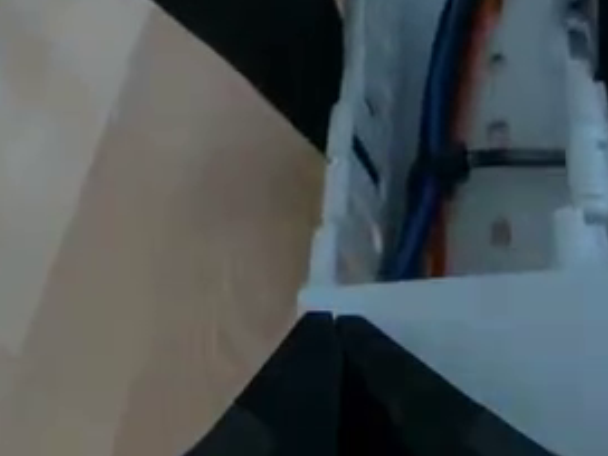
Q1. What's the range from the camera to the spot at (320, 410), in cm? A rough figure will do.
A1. Looks like 8 centimetres.

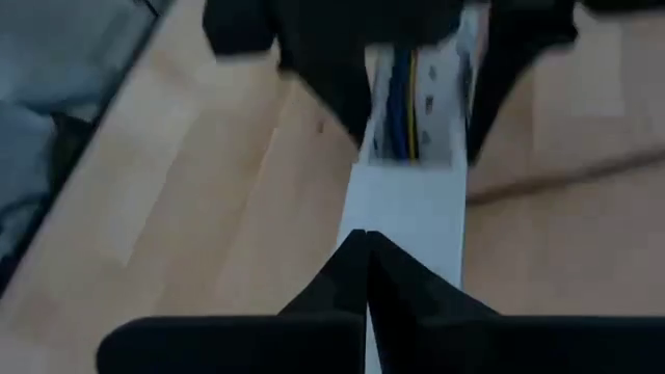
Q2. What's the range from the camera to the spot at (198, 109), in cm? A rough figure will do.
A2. Looks like 30 centimetres.

